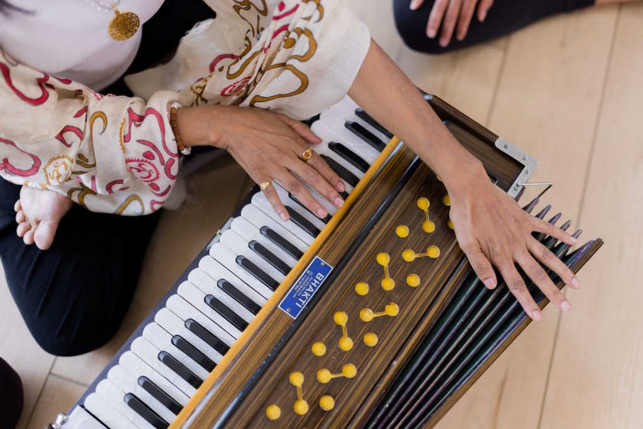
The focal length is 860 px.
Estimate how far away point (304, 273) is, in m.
1.006
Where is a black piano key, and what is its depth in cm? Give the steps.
Location: (193, 353)
Opposite edges: (171, 337), (213, 369)
Size in the image = sqrt((213 - 171)**2 + (369 - 337)**2) = 53 px
Physical size ~ 6.1 cm
Depth = focal length * physical size / size in the image = 860 * 6.1 / 53 = 99.0 cm
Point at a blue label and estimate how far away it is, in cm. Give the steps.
Location: (305, 287)
Opposite edges: (286, 313), (324, 262)
Size in the image = sqrt((324 - 286)**2 + (313 - 262)**2) = 64 px
Physical size ~ 7.4 cm
Depth = focal length * physical size / size in the image = 860 * 7.4 / 64 = 99.4 cm
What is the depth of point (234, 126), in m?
1.076
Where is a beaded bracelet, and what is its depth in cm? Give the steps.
Location: (176, 130)
Opposite edges: (171, 103), (184, 154)
Size in the image = sqrt((184 - 171)**2 + (154 - 103)**2) = 53 px
Physical size ~ 6.5 cm
Depth = focal length * physical size / size in the image = 860 * 6.5 / 53 = 105.5 cm
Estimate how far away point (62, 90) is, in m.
1.021
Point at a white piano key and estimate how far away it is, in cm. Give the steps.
Location: (185, 333)
Opposite edges: (157, 312), (220, 360)
Size in the image = sqrt((220 - 157)**2 + (360 - 312)**2) = 79 px
Physical size ~ 9.4 cm
Depth = focal length * physical size / size in the image = 860 * 9.4 / 79 = 102.3 cm
